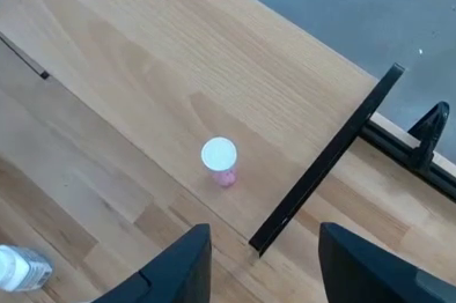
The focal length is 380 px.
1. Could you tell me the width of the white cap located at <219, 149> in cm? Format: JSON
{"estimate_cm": 2.6}
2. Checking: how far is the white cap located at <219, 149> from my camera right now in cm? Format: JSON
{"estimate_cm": 28.3}
